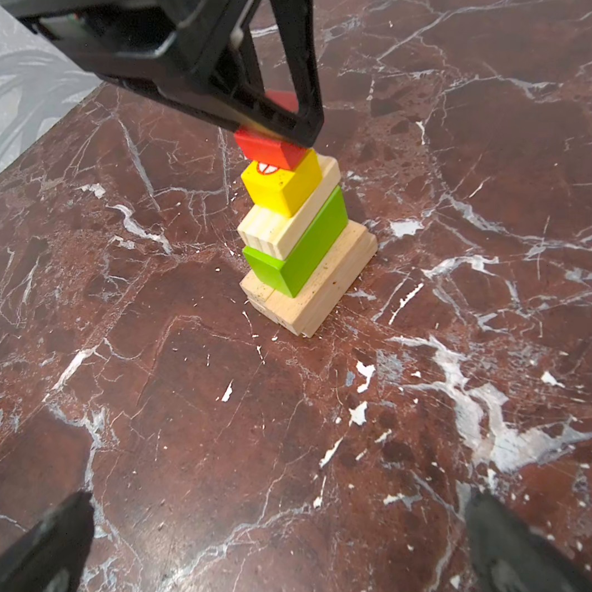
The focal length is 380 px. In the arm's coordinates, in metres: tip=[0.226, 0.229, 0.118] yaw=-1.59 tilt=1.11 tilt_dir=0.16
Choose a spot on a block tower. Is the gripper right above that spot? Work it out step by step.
Block tower: pixel (309, 250)
Where the gripper would land: (349, 542)
Gap right in the image ≈ 0.001 m
Gap up in the image ≈ 0.131 m
Image right, in the arm's axes = (cos(yaw), sin(yaw)) = (cos(-1.59), sin(-1.59)) = (-0.019, -1.000)
Image up, in the arm's axes = (-sin(yaw), cos(yaw)) = (1.000, -0.019)
Move = gap right × image right + gap up × image up = 0.001 × (-0.019, -1.000) + 0.131 × (1.000, -0.019) = (0.131, -0.003) m
Goal = tip + move = (0.226, 0.229) + (0.131, -0.003) = (0.357, 0.226) m
Distance to move = √(0.131² + (-0.003)²) = 0.131 m
Lined up (within 0.02 m)? 0.131 ≥ 0.02, so no
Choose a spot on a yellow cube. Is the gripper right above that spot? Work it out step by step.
Yellow cube: pixel (280, 190)
Where the gripper would land: (349, 542)
Gap right in the image ≈ -0.002 m
Gap up in the image ≈ 0.131 m
Image right, in the arm's axes = (cos(yaw), sin(yaw)) = (cos(-1.59), sin(-1.59)) = (-0.019, -1.000)
Image up, in the arm's axes = (-sin(yaw), cos(yaw)) = (1.000, -0.019)
Move = gap right × image right + gap up × image up = -0.002 × (-0.019, -1.000) + 0.131 × (1.000, -0.019) = (0.131, 0.000) m
Goal = tip + move = (0.226, 0.229) + (0.131, 0.000) = (0.357, 0.229) m
Distance to move = √(0.131² + 0.000²) = 0.131 m
Lined up (within 0.02 m)? 0.131 ≥ 0.02, so no
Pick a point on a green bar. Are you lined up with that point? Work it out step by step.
Green bar: pixel (284, 275)
Where the gripper would land: (349, 542)
Gap right in the image ≈ -0.013 m
Gap up in the image ≈ 0.115 m
Image right, in the arm's axes = (cos(yaw), sin(yaw)) = (cos(-1.59), sin(-1.59)) = (-0.019, -1.000)
Image up, in the arm's axes = (-sin(yaw), cos(yaw)) = (1.000, -0.019)
Move = gap right × image right + gap up × image up = -0.013 × (-0.019, -1.000) + 0.115 × (1.000, -0.019) = (0.115, 0.011) m
Goal = tip + move = (0.226, 0.229) + (0.115, 0.011) = (0.341, 0.240) m
Distance to move = √(0.115² + 0.011²) = 0.116 m
Lined up (within 0.02 m)? 0.116 ≥ 0.02, so no
